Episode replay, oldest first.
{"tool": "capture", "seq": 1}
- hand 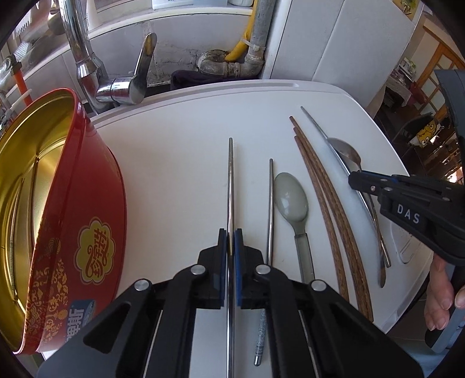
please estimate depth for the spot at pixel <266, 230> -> 14.2 cm.
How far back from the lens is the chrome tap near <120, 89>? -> 17.0 cm.
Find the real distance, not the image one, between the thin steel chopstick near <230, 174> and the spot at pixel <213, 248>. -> 7.7 cm.
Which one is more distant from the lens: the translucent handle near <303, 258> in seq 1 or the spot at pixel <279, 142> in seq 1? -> The spot at pixel <279, 142> in seq 1.
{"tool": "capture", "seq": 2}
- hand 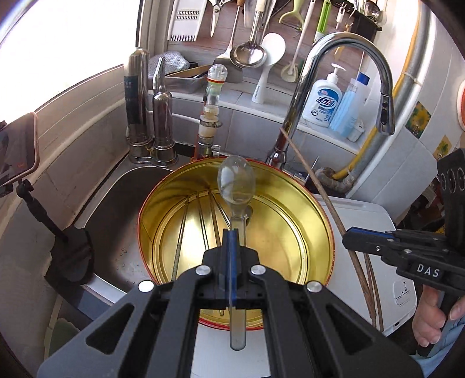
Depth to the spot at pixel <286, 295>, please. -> 6.0 cm.
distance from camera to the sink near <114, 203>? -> 33.7 cm.
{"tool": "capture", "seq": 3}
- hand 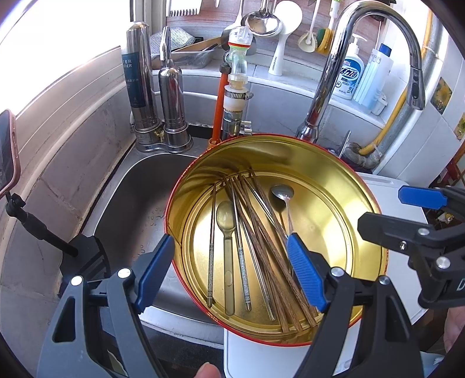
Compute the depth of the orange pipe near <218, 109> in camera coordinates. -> 31.9 cm.
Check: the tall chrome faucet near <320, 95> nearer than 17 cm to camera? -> Nope.
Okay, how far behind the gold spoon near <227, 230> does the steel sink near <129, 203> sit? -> 10.3 cm.
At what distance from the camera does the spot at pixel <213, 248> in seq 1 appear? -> 9.7 cm.
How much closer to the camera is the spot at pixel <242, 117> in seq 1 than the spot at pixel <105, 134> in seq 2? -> 15.6 cm.
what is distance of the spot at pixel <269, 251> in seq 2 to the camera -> 28.9 cm.
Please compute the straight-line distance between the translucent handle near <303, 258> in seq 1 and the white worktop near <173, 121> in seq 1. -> 19.2 cm.
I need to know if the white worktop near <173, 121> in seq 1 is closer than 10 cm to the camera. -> Nope.
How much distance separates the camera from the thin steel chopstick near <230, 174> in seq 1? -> 15.9 cm.
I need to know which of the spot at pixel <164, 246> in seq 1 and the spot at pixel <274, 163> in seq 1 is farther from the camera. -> The spot at pixel <274, 163> in seq 1.
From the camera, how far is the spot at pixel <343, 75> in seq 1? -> 25.8 cm.
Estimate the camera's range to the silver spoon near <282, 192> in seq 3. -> 27.8 cm.
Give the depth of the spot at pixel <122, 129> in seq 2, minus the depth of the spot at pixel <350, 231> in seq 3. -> 17.4 cm.
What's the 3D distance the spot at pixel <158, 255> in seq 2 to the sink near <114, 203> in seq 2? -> 18.7 cm.
